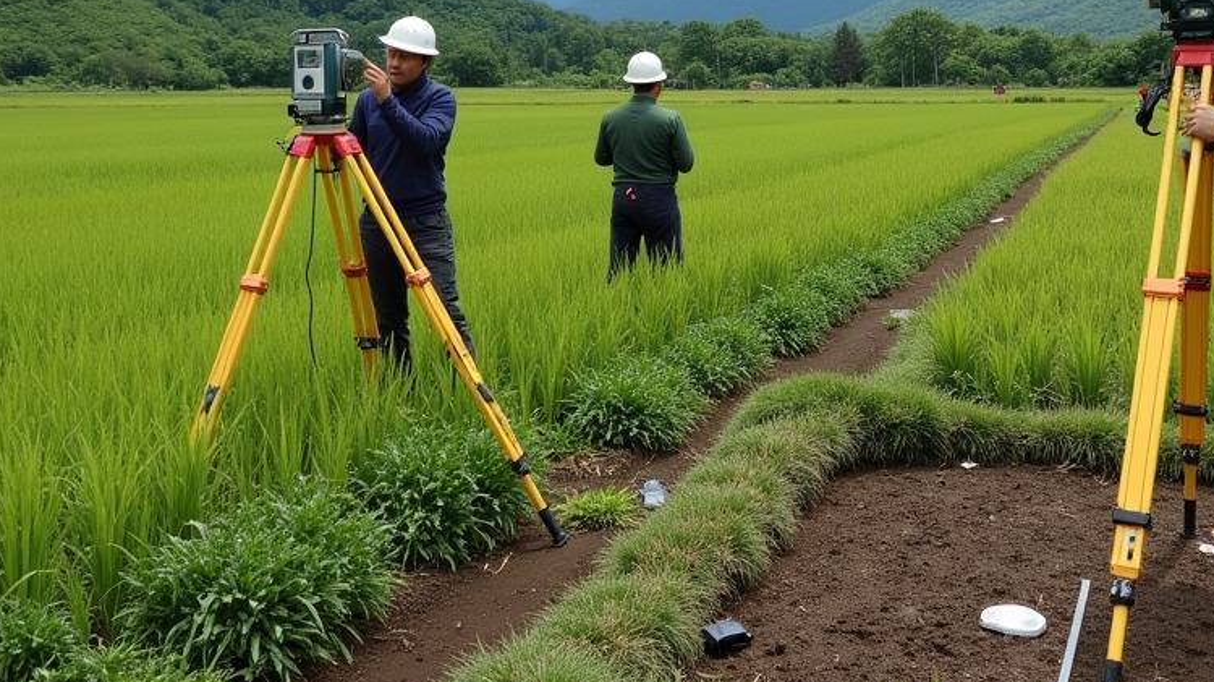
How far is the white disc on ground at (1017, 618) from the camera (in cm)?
397.9
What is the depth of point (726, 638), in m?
3.885
